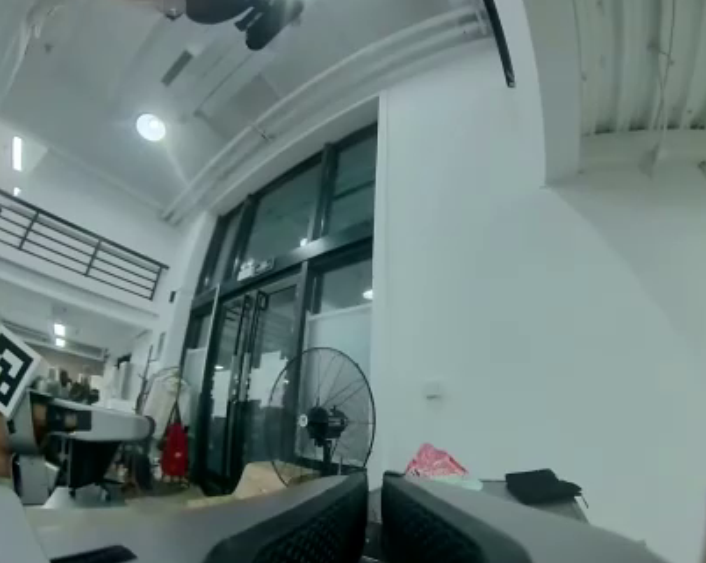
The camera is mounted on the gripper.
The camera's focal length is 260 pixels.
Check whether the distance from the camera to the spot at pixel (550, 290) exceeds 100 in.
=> No
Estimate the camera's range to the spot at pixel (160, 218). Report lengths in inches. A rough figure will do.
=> 196 in.
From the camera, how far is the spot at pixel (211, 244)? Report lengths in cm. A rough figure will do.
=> 452 cm, roughly.
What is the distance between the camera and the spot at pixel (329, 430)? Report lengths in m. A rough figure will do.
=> Somewhere near 1.19 m.
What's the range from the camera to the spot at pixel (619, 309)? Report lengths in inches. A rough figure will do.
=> That's 36 in.
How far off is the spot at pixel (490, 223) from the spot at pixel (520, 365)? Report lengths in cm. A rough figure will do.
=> I'd say 86 cm.
